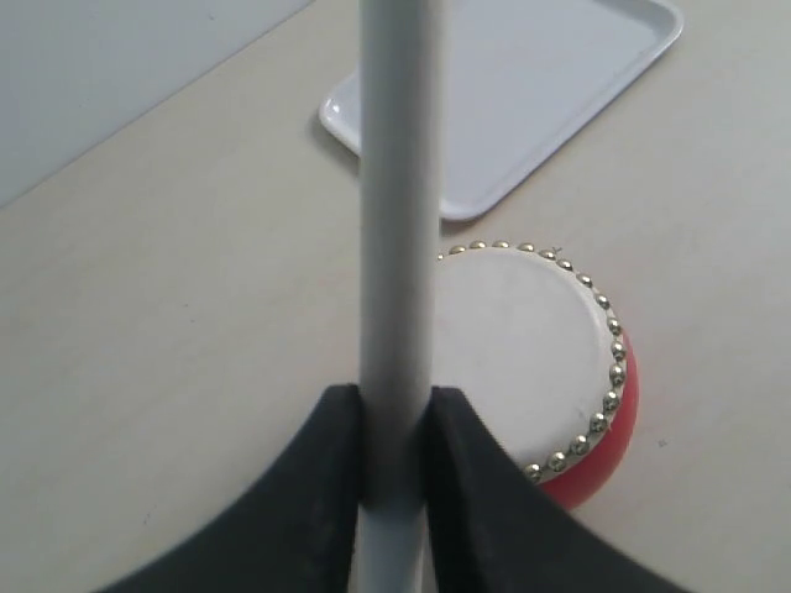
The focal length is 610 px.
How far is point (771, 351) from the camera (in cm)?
35.3
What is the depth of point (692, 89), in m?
0.457
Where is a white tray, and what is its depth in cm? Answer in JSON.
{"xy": [537, 67], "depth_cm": 50.5}
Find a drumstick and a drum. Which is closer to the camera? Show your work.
Drumstick: pixel (402, 40), depth: about 8.6 cm
Drum: pixel (532, 342), depth: about 27.8 cm
Compare the depths: 8.6 < 27.8
Answer: drumstick
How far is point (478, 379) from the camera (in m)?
0.275
